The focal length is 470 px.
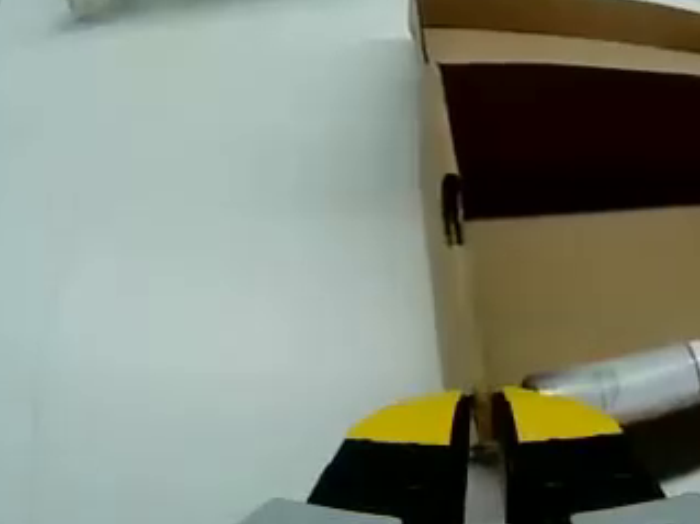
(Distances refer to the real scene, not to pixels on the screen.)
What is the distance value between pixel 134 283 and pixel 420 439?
8.36 inches

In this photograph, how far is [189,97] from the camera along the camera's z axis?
1.045 feet

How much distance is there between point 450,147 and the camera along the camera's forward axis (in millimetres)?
153

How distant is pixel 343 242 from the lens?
250 millimetres

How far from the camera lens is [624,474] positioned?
6.7 cm

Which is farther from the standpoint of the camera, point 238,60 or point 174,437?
point 238,60

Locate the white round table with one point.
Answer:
(97,257)

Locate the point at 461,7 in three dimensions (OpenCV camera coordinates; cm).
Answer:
(7.4, -18.4, 29.4)

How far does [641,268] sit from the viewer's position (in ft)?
0.70

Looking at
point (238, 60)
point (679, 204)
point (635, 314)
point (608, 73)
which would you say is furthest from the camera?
point (238, 60)

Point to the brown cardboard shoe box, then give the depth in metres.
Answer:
(646,191), 0.239 metres

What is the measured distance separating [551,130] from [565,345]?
10.6cm

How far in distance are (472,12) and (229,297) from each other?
256 millimetres

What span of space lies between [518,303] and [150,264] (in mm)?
204

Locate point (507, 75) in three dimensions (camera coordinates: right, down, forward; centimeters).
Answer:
(6.6, -8.0, 17.9)

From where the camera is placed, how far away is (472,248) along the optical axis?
236 mm

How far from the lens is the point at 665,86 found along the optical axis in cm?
17.3

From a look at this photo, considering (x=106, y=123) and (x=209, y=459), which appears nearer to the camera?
(x=209, y=459)

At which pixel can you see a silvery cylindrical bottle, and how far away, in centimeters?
(641, 376), 16.8 centimeters

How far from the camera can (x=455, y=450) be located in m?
0.09
